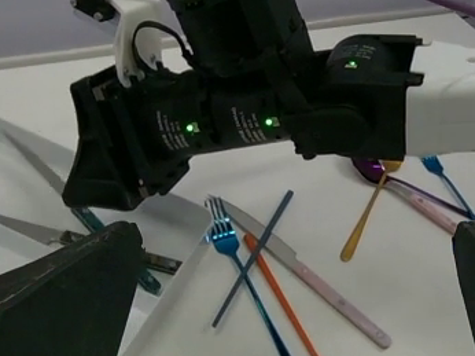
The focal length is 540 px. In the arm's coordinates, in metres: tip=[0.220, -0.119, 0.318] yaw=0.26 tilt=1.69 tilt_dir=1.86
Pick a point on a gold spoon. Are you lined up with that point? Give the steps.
Gold spoon: pixel (354, 243)
Going straight down, the gripper lands: below the image
Gap right in the image ≈ 0.113 m
Gap up in the image ≈ 0.258 m
Image right, in the arm's axes = (cos(yaw), sin(yaw)) = (cos(0.26), sin(0.26)) = (0.966, 0.257)
Image up, in the arm's axes = (-sin(yaw), cos(yaw)) = (-0.257, 0.966)
Move = gap right · image right + gap up · image up = 0.113 · (0.966, 0.257) + 0.258 · (-0.257, 0.966) = (0.043, 0.278) m
New position = tip + move = (0.220, -0.119) + (0.043, 0.278) = (0.263, 0.159) m
Distance to move = √(0.043² + 0.278²) = 0.281 m
Lined up (within 0.02 m)? 0.281 ≥ 0.02, so no
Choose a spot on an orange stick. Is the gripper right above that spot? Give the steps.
Orange stick: pixel (250, 241)
Going straight down, the gripper lands: below the image
Gap right in the image ≈ 0.005 m
Gap up in the image ≈ 0.243 m
Image right, in the arm's axes = (cos(yaw), sin(yaw)) = (cos(0.26), sin(0.26)) = (0.966, 0.257)
Image up, in the arm's axes = (-sin(yaw), cos(yaw)) = (-0.257, 0.966)
Move = gap right · image right + gap up · image up = 0.005 · (0.966, 0.257) + 0.243 · (-0.257, 0.966) = (-0.058, 0.236) m
New position = tip + move = (0.220, -0.119) + (-0.058, 0.236) = (0.162, 0.117) m
Distance to move = √((-0.058)² + 0.236²) = 0.243 m
Lined up (within 0.02 m)? 0.243 ≥ 0.02, so no
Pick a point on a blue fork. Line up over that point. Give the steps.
Blue fork: pixel (223, 234)
Going straight down, the gripper lands: below the image
Gap right in the image ≈ -0.023 m
Gap up in the image ≈ 0.245 m
Image right, in the arm's axes = (cos(yaw), sin(yaw)) = (cos(0.26), sin(0.26)) = (0.966, 0.257)
Image up, in the arm's axes = (-sin(yaw), cos(yaw)) = (-0.257, 0.966)
Move = gap right · image right + gap up · image up = -0.023 · (0.966, 0.257) + 0.245 · (-0.257, 0.966) = (-0.085, 0.231) m
New position = tip + move = (0.220, -0.119) + (-0.085, 0.231) = (0.135, 0.112) m
Distance to move = √((-0.085)² + 0.231²) = 0.246 m
Already lined up (within 0.02 m)? 0.246 ≥ 0.02, so no
